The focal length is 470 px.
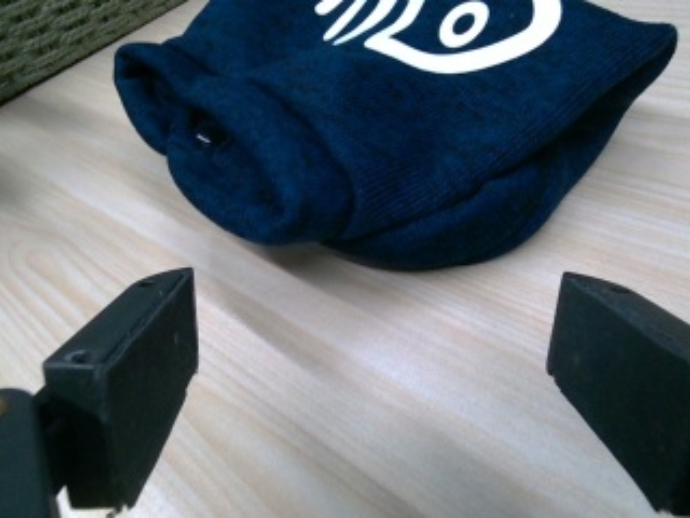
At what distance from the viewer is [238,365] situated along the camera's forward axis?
0.155 metres

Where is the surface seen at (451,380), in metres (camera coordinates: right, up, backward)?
(0.032, -0.037, -0.142)

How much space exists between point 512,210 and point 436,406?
0.220ft

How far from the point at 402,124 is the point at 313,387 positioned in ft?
0.309

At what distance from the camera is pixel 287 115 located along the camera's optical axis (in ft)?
0.566

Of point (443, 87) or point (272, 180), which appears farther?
point (443, 87)

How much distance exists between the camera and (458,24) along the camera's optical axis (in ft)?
0.616

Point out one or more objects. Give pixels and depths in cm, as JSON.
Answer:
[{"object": "garment", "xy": [410, 130], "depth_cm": 16.4}]

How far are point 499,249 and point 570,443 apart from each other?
6.6 centimetres

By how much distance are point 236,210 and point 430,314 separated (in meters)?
0.073

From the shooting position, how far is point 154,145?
19.8 cm

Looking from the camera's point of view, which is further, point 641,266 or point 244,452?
point 641,266

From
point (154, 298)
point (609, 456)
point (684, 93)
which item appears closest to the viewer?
point (154, 298)

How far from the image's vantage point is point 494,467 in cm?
12.5

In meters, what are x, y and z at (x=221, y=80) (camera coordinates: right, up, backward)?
(-0.053, 0.076, -0.198)

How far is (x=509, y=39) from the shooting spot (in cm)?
17.4

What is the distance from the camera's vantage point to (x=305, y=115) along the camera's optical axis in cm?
17.1

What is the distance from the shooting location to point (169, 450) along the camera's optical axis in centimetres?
13.9
